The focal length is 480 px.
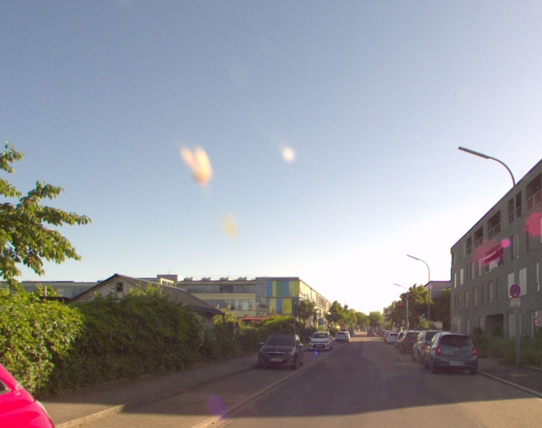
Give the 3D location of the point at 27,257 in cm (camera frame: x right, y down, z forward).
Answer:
(-479, 99, 1081)

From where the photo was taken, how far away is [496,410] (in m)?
7.97

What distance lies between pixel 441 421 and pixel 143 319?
9813 millimetres

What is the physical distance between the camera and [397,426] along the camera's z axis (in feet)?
22.4

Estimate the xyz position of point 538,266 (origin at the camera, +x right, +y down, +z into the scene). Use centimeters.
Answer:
(2219, 392, 3691)

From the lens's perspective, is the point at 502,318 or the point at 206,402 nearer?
the point at 206,402

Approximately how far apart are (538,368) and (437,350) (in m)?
3.80

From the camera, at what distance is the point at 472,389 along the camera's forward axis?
11333 millimetres

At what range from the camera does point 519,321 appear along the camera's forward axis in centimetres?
4057

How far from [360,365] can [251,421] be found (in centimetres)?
1282

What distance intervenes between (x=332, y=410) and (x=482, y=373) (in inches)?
392

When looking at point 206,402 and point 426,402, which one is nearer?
point 426,402

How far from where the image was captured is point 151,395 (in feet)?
34.5

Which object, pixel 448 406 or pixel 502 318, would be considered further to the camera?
pixel 502 318

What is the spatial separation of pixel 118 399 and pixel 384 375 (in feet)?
29.4

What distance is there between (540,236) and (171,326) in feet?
108

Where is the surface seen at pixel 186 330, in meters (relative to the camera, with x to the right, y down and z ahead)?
(-2.98, 4.15, 17.59)

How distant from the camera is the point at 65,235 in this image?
37.0 feet

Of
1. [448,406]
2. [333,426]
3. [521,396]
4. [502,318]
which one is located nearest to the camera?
[333,426]

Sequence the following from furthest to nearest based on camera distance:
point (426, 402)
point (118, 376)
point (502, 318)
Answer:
point (502, 318) > point (118, 376) > point (426, 402)

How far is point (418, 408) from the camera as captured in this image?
8.39m

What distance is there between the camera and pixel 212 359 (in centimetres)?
2067

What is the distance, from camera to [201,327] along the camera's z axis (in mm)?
19128
